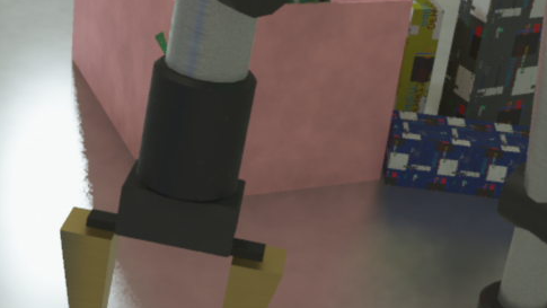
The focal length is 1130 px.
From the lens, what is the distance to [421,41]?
1.34 m

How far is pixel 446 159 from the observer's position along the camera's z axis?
1.27 meters

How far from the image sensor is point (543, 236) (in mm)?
977

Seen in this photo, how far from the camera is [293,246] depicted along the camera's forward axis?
114.9cm

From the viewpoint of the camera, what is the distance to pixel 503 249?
1.19m

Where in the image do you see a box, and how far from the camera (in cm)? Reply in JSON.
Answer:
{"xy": [452, 154], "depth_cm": 126.2}

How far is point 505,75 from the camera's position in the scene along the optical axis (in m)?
1.38

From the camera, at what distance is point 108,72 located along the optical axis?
1333 mm

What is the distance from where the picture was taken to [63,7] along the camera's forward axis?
1633 millimetres

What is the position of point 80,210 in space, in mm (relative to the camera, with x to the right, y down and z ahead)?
(-114, 33, 676)

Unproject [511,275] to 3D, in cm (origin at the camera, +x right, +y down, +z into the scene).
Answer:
(21.5, 11.0, 102.0)

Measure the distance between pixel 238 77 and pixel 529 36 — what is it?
82.9 centimetres
